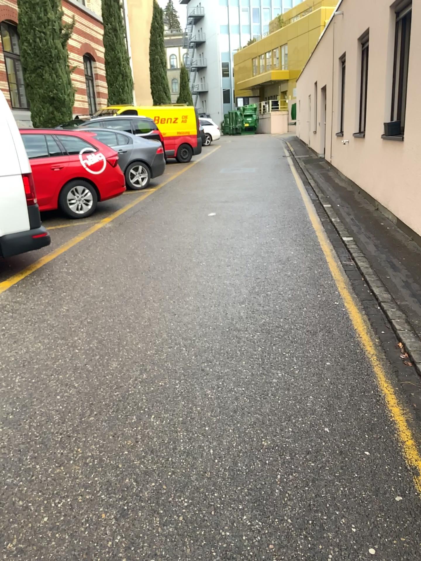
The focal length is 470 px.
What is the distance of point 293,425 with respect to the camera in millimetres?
2436

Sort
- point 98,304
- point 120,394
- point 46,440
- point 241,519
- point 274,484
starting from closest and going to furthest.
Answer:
point 241,519 < point 274,484 < point 46,440 < point 120,394 < point 98,304

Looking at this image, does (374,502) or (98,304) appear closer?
(374,502)

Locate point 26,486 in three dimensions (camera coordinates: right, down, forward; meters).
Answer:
(-0.82, 0.95, 2.08)

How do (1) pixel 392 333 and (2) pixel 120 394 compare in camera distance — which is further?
(1) pixel 392 333

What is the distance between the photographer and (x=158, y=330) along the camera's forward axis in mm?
3539

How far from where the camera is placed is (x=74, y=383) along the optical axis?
2.88 metres

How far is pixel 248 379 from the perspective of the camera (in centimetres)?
288

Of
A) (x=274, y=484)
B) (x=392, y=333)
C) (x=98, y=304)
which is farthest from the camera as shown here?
(x=98, y=304)

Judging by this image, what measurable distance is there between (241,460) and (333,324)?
5.53 feet

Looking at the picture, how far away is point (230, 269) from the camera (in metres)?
4.78

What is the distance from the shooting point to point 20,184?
4676mm

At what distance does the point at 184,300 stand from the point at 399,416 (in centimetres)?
209

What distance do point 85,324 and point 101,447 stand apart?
152 cm

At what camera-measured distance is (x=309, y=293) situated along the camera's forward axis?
13.8 feet

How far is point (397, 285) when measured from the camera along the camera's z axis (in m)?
4.05

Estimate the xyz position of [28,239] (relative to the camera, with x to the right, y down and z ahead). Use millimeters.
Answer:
(-1870, -367, 4820)

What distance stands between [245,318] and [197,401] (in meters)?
1.19

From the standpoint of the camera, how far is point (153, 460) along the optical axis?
2211 mm

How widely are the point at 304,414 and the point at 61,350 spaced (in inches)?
69.1

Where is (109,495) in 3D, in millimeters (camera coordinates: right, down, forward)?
(-429, 949, 2004)

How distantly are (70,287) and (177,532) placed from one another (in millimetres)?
3046

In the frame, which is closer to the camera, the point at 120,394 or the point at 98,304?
the point at 120,394
